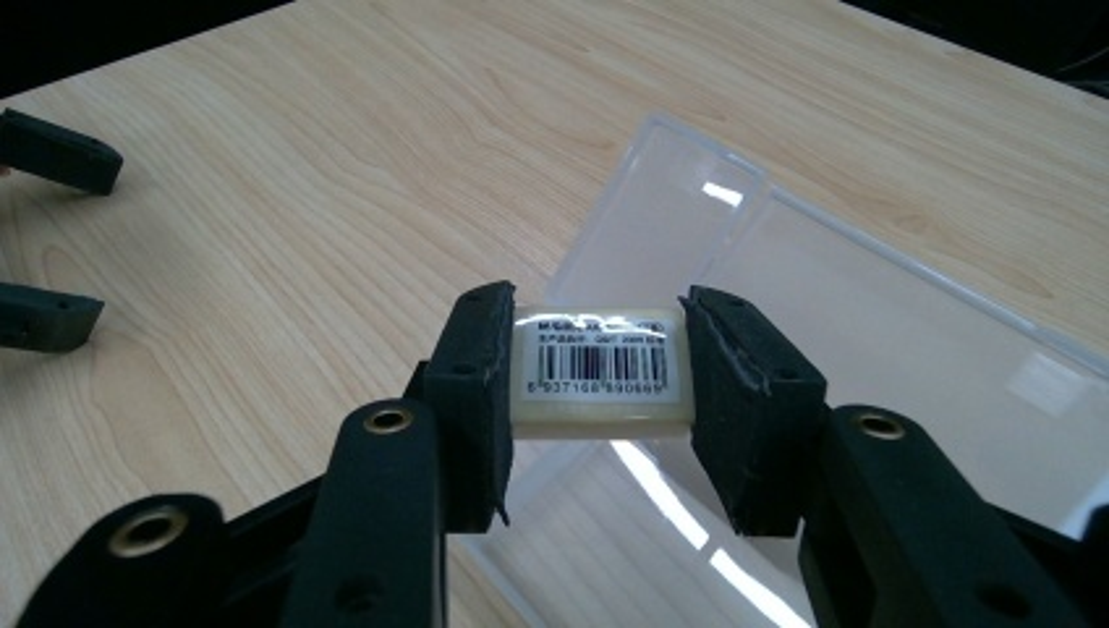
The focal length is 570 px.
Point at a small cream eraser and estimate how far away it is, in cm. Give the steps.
Location: (602, 380)
Opposite edges: (601, 310), (601, 438)
Apparent size = 438 - 310 = 128 px
Real size ≈ 2.3 cm
Distance = focal length * real size / apparent size = 570 * 2.3 / 128 = 10.2 cm
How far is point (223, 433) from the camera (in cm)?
18.9
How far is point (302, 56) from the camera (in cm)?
33.8
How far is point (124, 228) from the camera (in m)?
0.25
